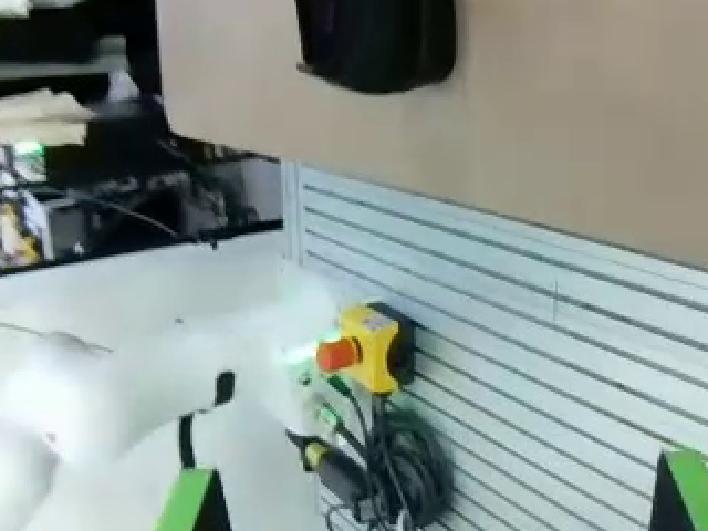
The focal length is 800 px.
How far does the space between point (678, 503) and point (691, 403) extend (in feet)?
1.654

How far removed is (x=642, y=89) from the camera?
0.403 meters

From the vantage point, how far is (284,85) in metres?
0.750

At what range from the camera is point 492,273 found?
2.498 ft

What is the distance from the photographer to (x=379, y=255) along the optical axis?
928 mm

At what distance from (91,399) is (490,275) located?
42.6 cm

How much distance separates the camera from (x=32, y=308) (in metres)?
1.270

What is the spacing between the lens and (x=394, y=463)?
93.5 cm

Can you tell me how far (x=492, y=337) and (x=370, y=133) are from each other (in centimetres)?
25.4

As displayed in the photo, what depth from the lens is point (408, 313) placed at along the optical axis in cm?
89.5

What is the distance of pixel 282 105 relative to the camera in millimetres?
763

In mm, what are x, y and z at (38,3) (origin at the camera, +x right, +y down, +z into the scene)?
(-816, -661, 1872)

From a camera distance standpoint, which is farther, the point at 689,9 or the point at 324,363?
the point at 324,363

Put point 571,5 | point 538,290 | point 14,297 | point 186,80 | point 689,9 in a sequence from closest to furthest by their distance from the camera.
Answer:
point 689,9, point 571,5, point 538,290, point 186,80, point 14,297

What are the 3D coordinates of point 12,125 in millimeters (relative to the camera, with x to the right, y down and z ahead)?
(-850, -341, 1846)

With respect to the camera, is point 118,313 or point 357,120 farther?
point 118,313

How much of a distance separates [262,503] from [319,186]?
53.4 centimetres

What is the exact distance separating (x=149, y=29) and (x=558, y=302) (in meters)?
1.690

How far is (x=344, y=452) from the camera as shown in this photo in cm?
107.1

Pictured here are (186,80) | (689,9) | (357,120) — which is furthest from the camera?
(186,80)

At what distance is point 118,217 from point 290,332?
2.703 metres

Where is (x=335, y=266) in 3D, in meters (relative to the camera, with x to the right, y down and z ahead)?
(-0.024, 0.001, 1.023)
